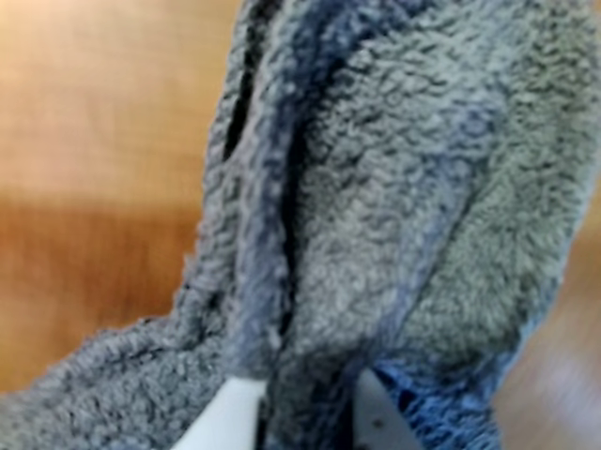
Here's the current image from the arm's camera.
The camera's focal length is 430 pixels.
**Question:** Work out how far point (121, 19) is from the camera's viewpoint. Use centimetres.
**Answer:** Around 10.6 cm.

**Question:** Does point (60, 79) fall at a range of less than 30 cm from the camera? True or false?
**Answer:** True.

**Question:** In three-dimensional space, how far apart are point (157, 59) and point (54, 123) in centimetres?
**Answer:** About 3.5 cm.

